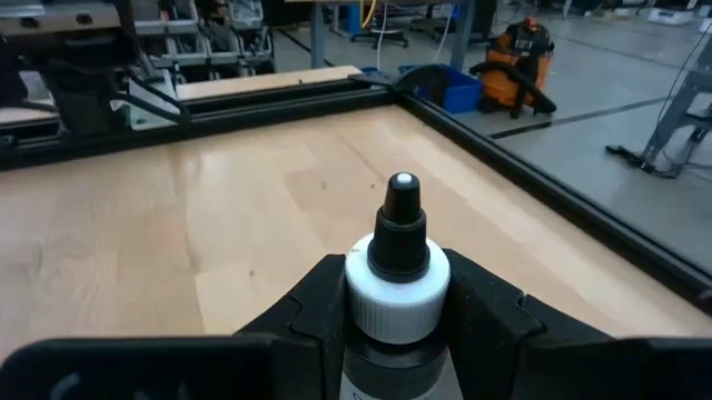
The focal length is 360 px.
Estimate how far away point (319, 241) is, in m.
0.281
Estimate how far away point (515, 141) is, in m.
2.244
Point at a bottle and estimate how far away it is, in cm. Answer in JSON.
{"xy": [396, 260], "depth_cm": 8.1}
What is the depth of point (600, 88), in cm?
311.5
